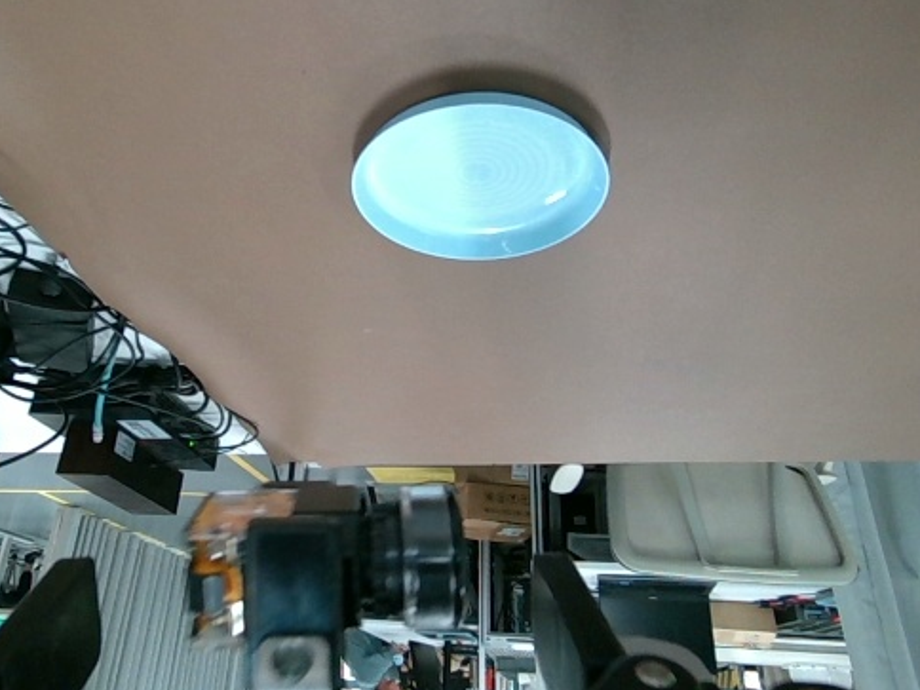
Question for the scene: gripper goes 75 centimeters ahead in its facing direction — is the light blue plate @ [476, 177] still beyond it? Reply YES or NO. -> NO
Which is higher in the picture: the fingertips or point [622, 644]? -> the fingertips
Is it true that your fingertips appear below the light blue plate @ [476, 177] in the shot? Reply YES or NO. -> YES
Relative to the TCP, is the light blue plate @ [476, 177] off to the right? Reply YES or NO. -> YES
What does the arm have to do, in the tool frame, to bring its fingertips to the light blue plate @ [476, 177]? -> 10.0 centimeters right, 10.5 centimeters up and 40.8 centimeters forward
